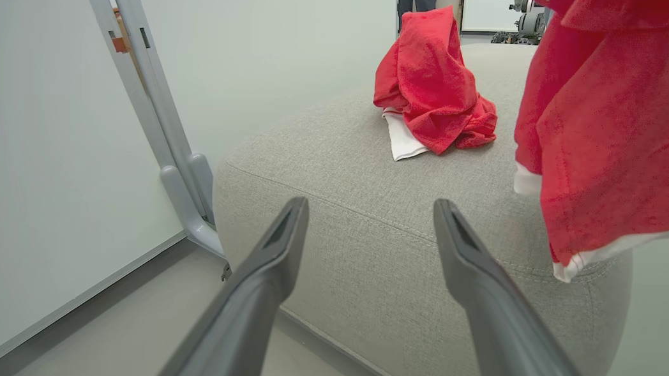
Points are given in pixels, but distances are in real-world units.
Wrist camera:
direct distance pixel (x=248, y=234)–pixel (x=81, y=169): 14.3 in
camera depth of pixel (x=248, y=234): 17.5 in
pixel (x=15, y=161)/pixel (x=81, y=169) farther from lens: pixel (x=81, y=169)
